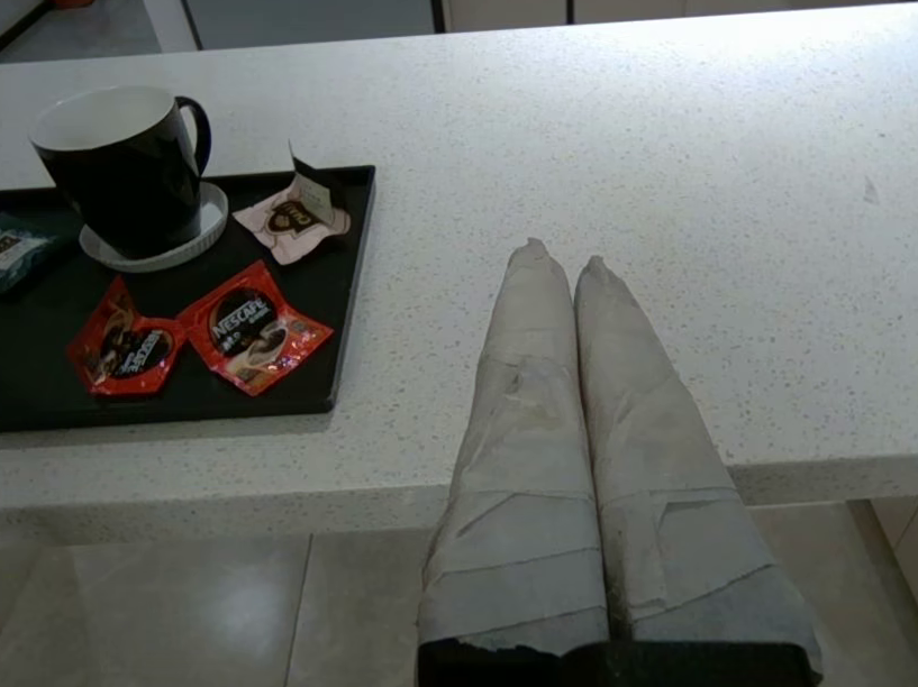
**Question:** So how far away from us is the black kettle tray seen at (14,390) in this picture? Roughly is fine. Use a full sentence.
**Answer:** In camera coordinates, the black kettle tray seen at (14,390) has a depth of 40 cm.

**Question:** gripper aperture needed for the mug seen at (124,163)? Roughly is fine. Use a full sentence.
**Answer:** A grasp on the mug seen at (124,163) requires a jaw opening of about 11 cm.

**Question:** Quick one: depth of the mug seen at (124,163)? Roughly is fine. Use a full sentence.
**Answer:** Seen from the camera, the mug seen at (124,163) lies at a depth of 44 cm.

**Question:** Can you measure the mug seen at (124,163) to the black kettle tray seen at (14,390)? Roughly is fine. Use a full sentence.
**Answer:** The mug seen at (124,163) and the black kettle tray seen at (14,390) are 15 cm apart.

